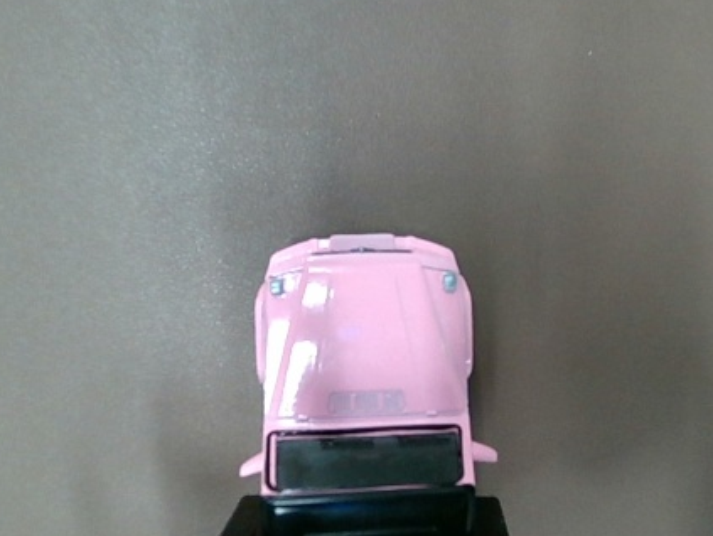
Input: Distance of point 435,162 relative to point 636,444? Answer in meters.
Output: Roughly 0.095 m.
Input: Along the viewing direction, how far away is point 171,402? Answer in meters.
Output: Roughly 0.174 m.
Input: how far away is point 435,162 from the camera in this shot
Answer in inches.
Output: Roughly 6.7 in.
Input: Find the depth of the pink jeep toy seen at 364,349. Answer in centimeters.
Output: Roughly 14.5 cm.
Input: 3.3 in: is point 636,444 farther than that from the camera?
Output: Yes.
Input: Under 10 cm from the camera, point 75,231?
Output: No.
